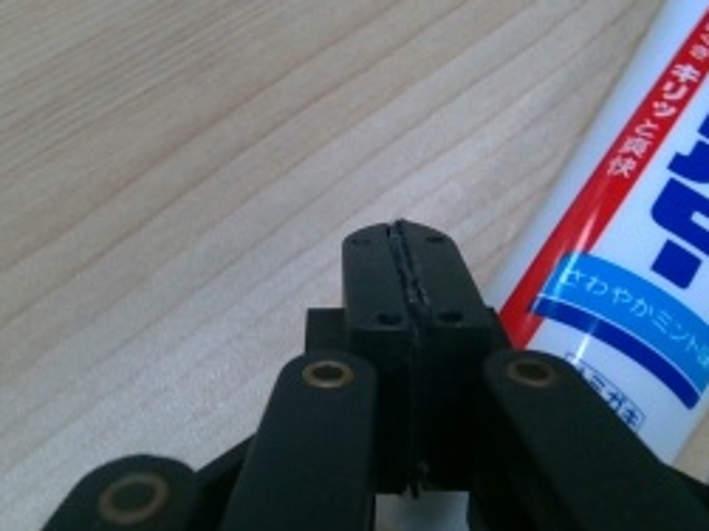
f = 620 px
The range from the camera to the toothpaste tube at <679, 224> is 124 millimetres.
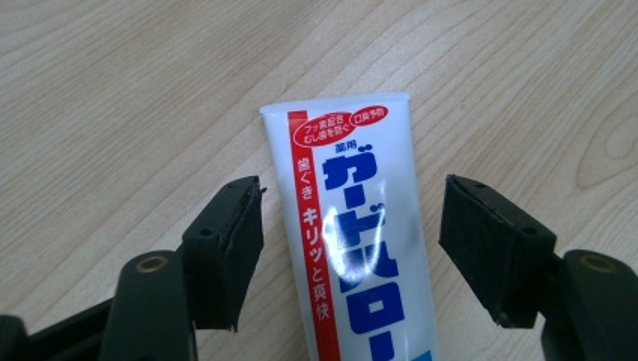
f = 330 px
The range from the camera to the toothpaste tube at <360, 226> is 111 millimetres.
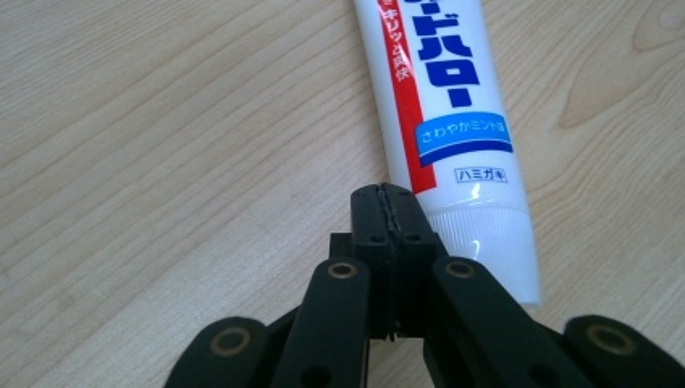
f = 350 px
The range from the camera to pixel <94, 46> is 152 millimetres.
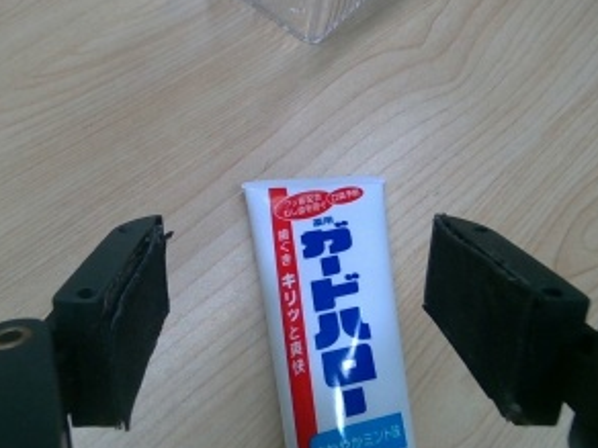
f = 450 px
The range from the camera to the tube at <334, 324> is 157 millimetres.
